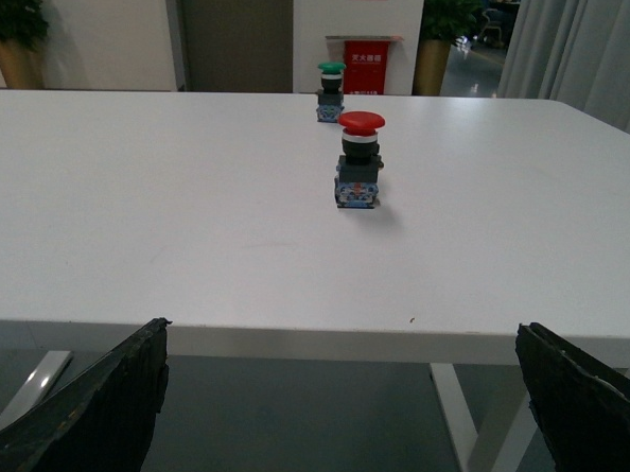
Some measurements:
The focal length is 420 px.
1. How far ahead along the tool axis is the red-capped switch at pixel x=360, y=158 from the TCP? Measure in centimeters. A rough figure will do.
In the gripper's forward direction, the gap from the tips to the red-capped switch at pixel x=360, y=158 measures 26 cm.
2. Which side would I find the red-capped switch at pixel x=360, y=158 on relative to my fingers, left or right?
To grasp the red-capped switch at pixel x=360, y=158, the jaws have to slide right.
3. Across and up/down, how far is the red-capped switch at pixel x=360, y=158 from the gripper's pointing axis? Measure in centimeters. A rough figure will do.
The alignment correction needed for the red-capped switch at pixel x=360, y=158 in the tool frame is 4 cm right and 5 cm down.
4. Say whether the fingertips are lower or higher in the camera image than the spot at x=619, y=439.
The fingertips are higher in the camera image.
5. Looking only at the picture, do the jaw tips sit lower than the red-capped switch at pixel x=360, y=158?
Yes.
